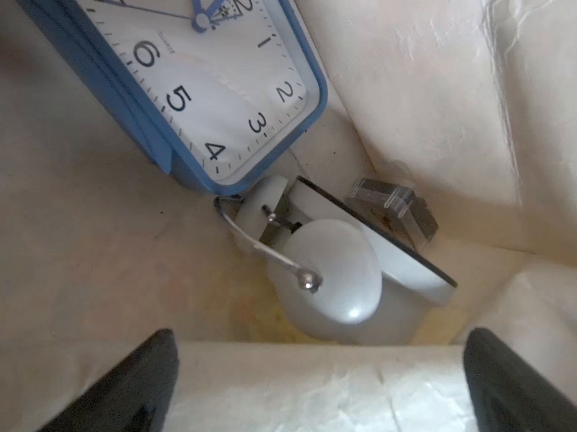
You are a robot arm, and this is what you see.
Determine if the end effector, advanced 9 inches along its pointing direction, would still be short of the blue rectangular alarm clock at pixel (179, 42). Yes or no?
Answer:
No.
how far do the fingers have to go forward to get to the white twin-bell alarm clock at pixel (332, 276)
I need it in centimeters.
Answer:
3.5 centimeters.
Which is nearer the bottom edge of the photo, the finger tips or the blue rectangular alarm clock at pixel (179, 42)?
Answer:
The finger tips.
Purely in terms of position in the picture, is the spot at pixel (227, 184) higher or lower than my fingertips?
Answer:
Higher.
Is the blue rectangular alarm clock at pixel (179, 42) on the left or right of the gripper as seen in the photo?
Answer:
Left.
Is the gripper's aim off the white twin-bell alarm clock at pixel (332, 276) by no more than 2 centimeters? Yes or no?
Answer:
Yes.
